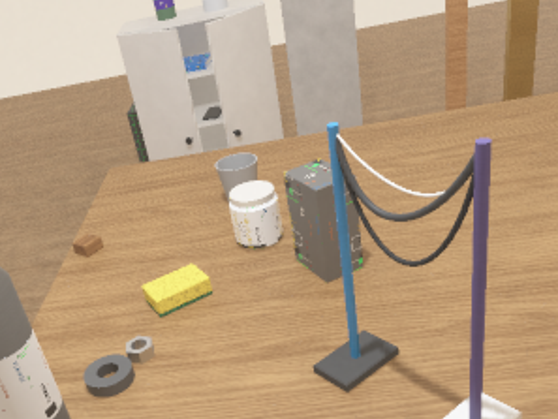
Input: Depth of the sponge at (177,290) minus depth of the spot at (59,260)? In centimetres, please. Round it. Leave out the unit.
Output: -158
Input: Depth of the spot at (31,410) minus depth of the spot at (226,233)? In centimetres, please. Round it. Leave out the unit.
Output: -49
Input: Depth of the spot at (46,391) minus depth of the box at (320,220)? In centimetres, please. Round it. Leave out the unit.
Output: -23
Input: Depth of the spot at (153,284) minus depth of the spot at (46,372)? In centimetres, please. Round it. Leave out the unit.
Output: 28
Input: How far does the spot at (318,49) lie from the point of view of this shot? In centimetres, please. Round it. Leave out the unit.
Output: 242
